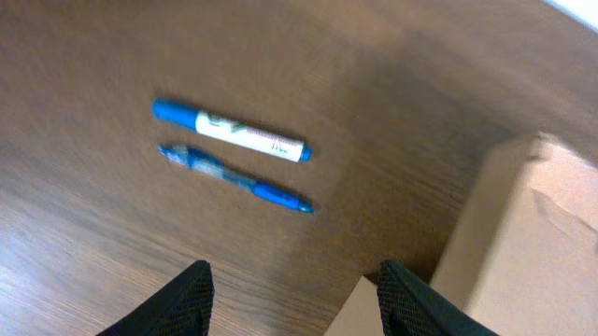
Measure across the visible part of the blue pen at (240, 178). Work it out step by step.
Actual span ≈ 14.4 cm
Endpoints: (160, 145), (311, 207)
Apparent span = √((311 − 160)² + (207 − 145)²) = 163 px
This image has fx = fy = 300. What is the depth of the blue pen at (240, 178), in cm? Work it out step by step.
Distance = focal length × actual span / apparent span = 300 × 14.4 / 163 = 26.5 cm
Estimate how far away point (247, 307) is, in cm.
27.0
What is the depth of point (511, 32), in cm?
30.8
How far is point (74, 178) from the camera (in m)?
0.258
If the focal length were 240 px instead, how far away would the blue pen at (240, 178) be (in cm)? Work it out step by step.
Distance = focal length × actual span / apparent span = 240 × 14.4 / 163 = 21.2 cm
